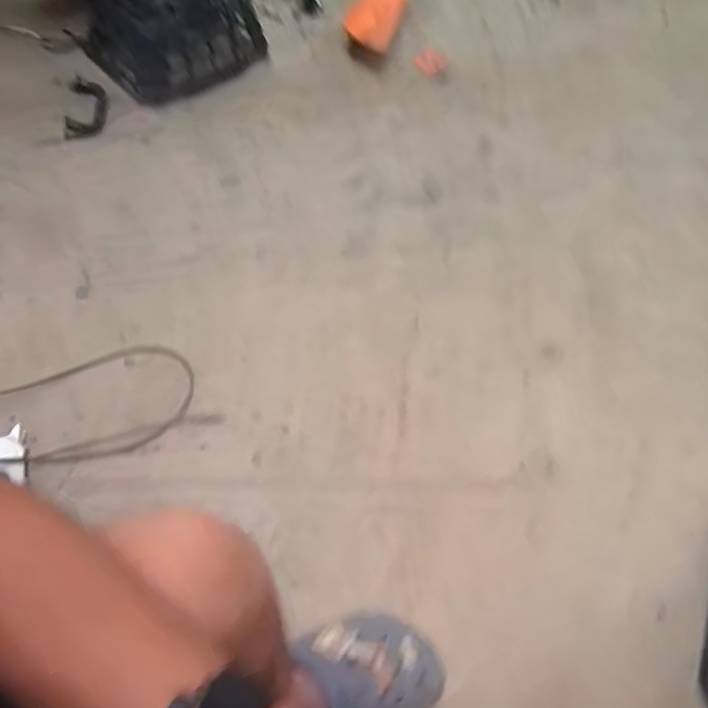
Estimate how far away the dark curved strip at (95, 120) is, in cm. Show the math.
Opposite edges: (81, 76), (70, 140)
Actual size ≈ 11.0 cm
Size in pixels = √((81 - 70)² + (140 - 76)²) = 65 px
Focal length ≈ 650 px
Distance = focal length · actual size / size in pixels = 650 · 11.0 / 65 = 110.0 cm
